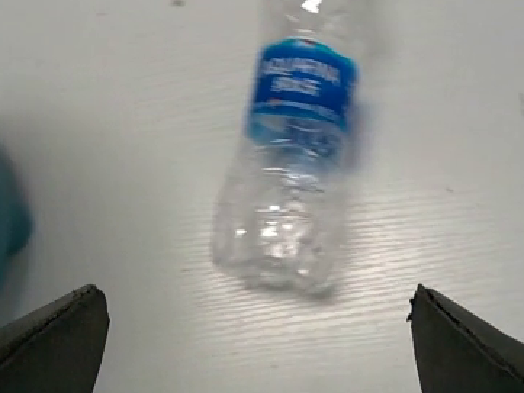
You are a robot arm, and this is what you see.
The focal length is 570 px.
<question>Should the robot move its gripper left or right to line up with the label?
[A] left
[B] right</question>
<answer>[B]</answer>
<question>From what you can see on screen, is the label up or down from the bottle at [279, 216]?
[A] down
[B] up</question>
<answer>[B]</answer>
